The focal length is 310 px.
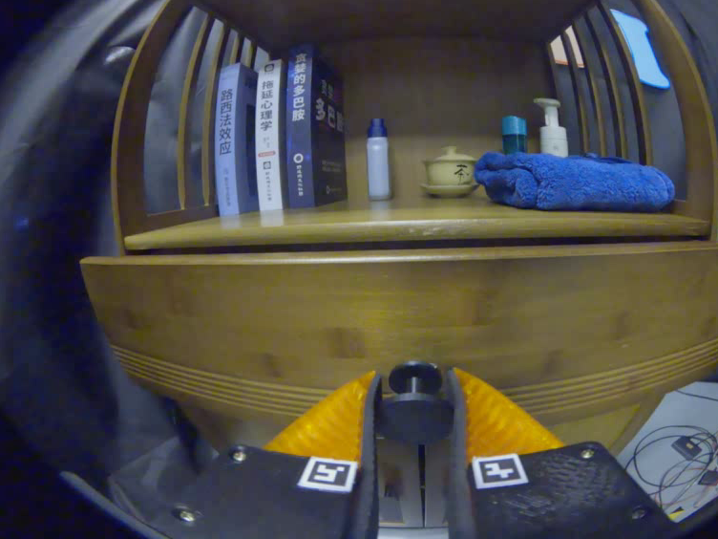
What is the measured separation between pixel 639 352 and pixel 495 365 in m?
0.10

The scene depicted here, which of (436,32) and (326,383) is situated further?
(436,32)

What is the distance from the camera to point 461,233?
189mm

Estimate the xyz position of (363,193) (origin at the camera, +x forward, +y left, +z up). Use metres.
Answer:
(0.564, -0.005, 0.160)

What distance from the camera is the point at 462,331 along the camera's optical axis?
0.478 feet

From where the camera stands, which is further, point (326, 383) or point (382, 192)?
point (382, 192)

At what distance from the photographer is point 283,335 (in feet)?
0.54

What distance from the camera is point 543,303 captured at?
5.26 inches

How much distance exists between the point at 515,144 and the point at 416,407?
0.46 metres

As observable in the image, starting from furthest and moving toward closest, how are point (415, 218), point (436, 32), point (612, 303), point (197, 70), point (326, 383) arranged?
point (436, 32)
point (197, 70)
point (415, 218)
point (326, 383)
point (612, 303)

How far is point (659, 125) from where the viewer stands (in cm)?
42.4

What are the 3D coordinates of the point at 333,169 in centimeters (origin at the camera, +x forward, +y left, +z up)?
(48.0, 4.6, 18.2)

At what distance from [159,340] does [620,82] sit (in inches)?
23.80

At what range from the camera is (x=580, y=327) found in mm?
133

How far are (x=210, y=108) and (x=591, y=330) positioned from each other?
0.50 m

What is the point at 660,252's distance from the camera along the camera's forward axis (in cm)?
11.2

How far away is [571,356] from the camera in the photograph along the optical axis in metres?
0.14

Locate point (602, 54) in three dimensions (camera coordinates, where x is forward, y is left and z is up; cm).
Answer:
(22.5, -31.7, 35.0)

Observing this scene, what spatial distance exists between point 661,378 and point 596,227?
144 mm

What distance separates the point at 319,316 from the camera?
0.516 feet

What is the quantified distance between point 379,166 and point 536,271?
36.7 cm

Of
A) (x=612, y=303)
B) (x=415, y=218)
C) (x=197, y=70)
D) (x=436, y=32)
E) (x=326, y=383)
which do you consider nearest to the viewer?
(x=612, y=303)

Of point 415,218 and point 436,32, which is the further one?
point 436,32
